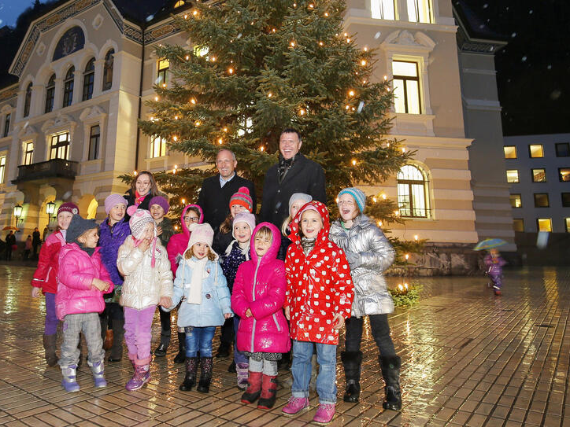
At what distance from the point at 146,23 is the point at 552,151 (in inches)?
1786

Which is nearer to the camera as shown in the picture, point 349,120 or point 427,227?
point 349,120

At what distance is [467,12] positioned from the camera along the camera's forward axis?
24.4 metres

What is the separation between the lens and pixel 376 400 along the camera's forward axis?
10.8 ft

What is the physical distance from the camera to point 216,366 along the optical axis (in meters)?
4.13

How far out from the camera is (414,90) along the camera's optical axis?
16.4 meters

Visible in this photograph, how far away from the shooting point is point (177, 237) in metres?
4.38

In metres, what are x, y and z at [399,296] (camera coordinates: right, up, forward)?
(2.35, -1.73, 8.41)

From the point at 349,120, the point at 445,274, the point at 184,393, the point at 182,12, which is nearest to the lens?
the point at 184,393

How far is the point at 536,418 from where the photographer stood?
3.03 m

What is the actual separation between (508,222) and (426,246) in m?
9.83

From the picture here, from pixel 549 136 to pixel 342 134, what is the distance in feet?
160

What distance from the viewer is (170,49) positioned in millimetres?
8218

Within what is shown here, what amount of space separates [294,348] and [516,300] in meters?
8.28

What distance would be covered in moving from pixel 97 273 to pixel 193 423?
1.70 metres

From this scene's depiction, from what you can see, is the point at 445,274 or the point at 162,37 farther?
the point at 162,37

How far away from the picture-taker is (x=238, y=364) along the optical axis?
3.50 meters

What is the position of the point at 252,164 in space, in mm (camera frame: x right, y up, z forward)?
(-618, 889, 7030)

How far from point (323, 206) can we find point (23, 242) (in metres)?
26.5

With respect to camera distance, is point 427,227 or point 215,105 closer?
point 215,105

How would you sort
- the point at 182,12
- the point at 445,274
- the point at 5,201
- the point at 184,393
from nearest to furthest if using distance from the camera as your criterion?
the point at 184,393
the point at 445,274
the point at 182,12
the point at 5,201

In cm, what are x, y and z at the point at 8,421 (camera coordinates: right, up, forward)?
(-189, -142, 246)

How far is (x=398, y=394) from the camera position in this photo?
3133mm
